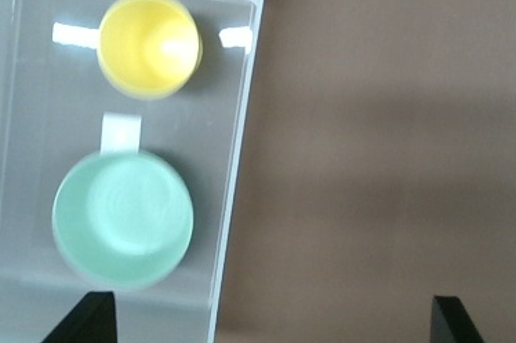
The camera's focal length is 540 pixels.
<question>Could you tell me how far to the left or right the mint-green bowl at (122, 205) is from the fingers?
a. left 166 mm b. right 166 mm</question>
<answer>a.</answer>
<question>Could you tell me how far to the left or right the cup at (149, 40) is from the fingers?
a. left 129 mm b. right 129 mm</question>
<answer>a.</answer>
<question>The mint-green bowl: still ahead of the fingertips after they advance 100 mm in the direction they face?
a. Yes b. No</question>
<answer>a.</answer>
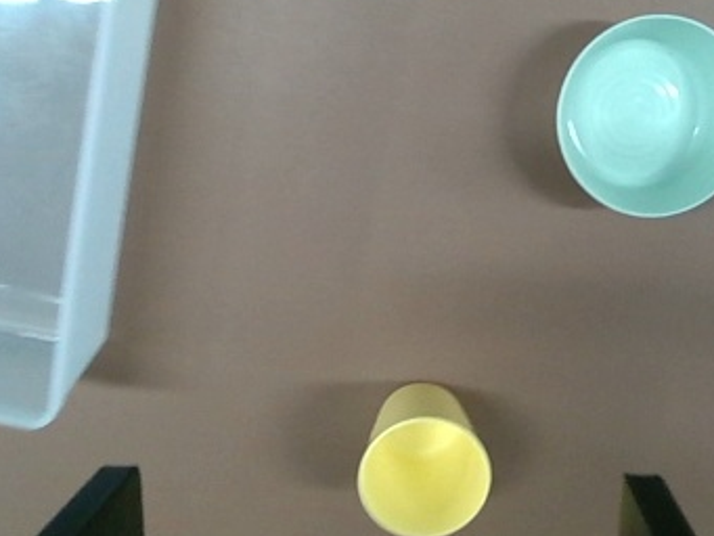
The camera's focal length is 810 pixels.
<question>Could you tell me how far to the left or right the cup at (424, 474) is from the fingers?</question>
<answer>Right 3 mm</answer>
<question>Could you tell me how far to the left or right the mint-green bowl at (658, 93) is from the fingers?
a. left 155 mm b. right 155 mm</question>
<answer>b.</answer>
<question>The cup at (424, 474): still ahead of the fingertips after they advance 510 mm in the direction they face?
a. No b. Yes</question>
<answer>a.</answer>
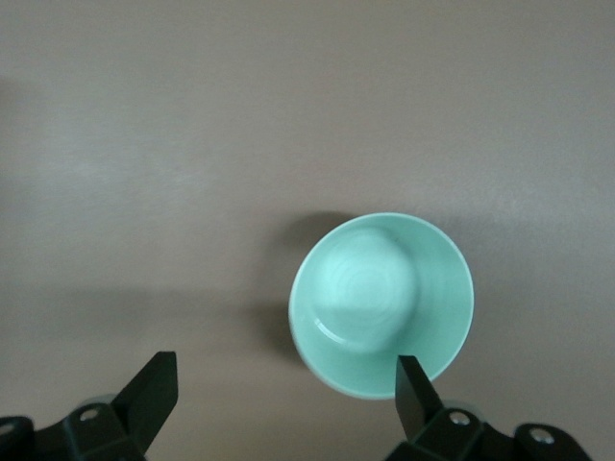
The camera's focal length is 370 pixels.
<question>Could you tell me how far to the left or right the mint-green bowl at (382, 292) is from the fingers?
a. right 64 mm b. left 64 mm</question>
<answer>a.</answer>
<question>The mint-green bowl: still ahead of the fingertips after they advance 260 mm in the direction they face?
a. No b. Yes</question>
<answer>a.</answer>
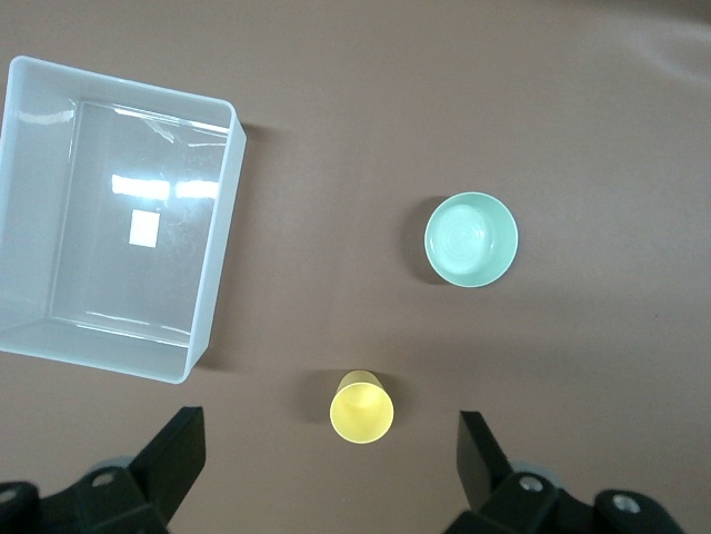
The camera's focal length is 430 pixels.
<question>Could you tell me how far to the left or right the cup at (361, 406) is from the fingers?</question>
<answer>Right 13 mm</answer>
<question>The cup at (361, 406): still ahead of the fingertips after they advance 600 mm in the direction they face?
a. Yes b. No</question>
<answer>b.</answer>
